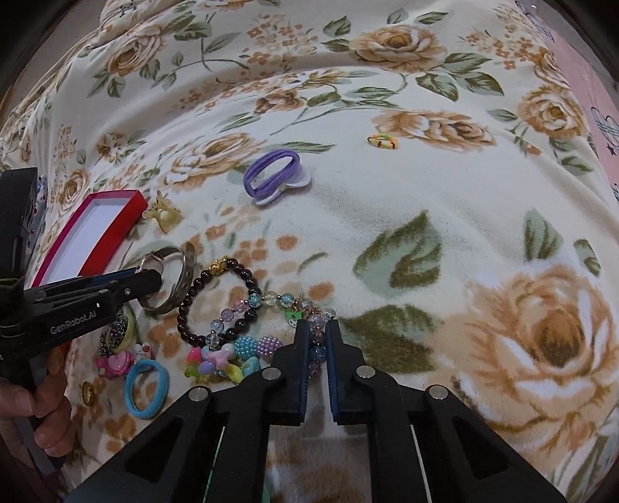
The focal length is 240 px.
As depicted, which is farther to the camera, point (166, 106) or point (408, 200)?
point (166, 106)

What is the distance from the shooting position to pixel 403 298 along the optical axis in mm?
121

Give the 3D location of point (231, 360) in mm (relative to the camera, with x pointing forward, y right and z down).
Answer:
(113, -43, 50)

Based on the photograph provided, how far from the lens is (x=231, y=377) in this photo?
4.08 inches

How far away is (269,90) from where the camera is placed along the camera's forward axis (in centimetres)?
34.0

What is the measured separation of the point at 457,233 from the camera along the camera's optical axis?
134 millimetres

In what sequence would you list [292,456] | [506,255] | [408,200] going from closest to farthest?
[292,456], [506,255], [408,200]

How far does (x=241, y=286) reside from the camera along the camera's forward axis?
0.150 metres

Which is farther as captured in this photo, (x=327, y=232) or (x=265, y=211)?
(x=265, y=211)

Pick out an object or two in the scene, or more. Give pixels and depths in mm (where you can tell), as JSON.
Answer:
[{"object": "dark bead bracelet", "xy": [181, 313]}, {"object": "pastel bead bracelet", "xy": [271, 300]}, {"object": "blue hair tie", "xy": [147, 389]}, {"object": "small multicoloured ring", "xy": [383, 141]}, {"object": "cream blanket", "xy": [387, 232], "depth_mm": 147}]

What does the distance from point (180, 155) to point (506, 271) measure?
1.301 feet

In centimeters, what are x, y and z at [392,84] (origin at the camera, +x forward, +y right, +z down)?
(30.0, 13.2, -30.6)

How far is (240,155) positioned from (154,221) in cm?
12.0

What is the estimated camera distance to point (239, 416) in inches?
2.22

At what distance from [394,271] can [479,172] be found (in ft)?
0.465

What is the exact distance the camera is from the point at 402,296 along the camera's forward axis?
0.401 feet

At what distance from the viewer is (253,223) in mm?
176

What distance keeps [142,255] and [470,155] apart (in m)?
0.344
